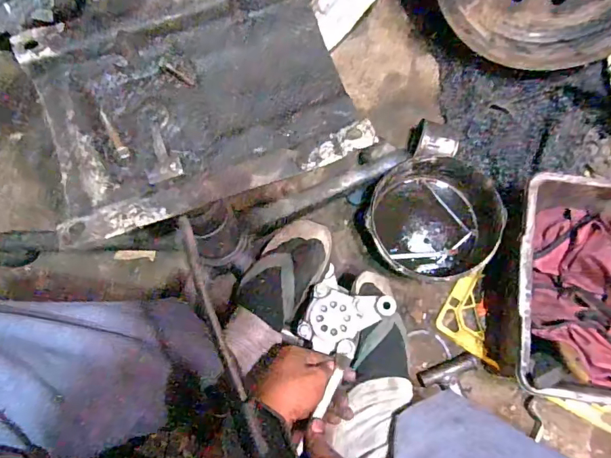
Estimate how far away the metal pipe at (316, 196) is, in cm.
68.8
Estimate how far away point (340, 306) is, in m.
0.53
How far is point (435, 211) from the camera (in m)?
0.67
